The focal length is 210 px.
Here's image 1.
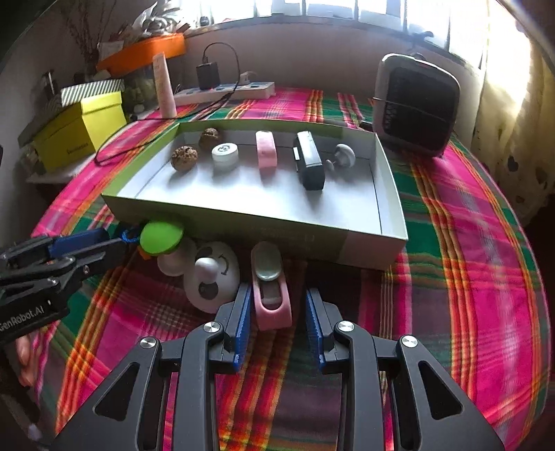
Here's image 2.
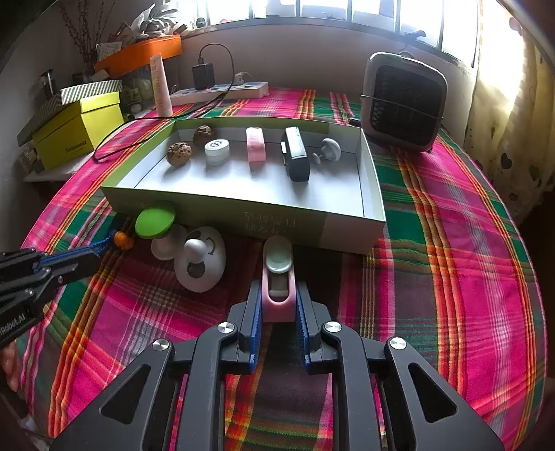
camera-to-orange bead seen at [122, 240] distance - 0.138 metres
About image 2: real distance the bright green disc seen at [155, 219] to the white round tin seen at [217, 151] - 0.109 metres
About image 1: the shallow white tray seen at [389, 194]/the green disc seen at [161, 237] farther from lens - The shallow white tray
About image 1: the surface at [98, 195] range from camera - 0.208 metres
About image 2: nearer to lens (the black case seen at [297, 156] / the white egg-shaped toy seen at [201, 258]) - The white egg-shaped toy
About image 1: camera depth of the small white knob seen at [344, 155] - 0.191 metres
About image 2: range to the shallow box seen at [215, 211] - 0.140 metres
